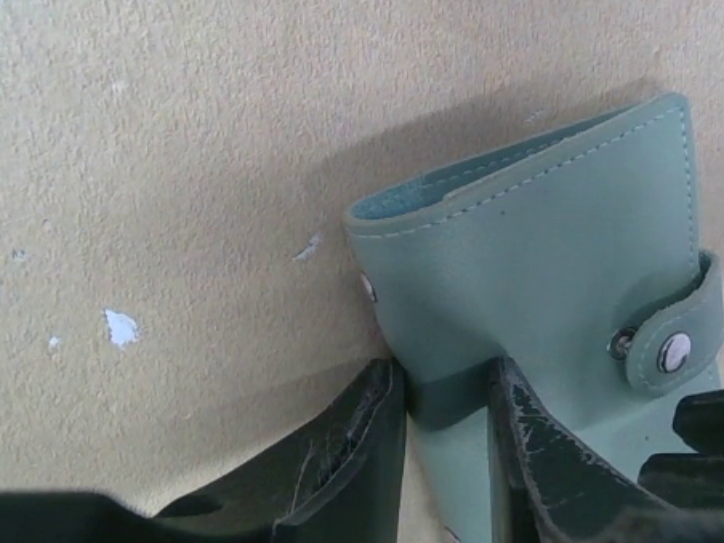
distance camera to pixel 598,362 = 14.9 cm.
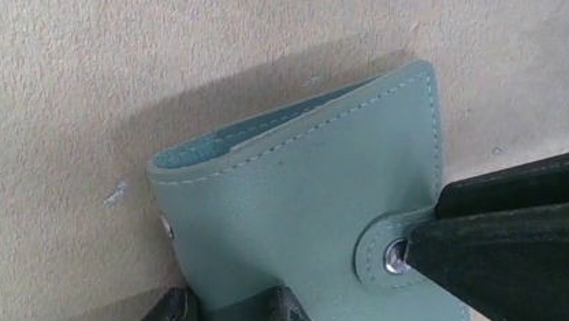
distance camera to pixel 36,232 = 12.9 cm.
